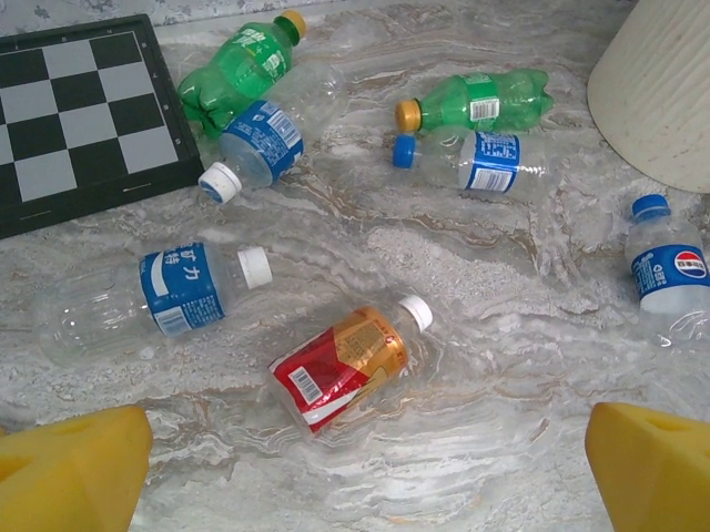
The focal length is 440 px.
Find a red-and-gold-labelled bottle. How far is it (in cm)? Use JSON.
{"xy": [338, 366], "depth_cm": 29.9}
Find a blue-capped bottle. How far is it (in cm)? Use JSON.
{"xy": [666, 266], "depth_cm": 37.8}
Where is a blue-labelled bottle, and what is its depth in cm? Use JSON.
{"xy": [166, 294], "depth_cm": 30.1}
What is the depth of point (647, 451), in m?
0.074
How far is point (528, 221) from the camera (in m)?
0.439
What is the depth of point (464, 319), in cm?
38.9
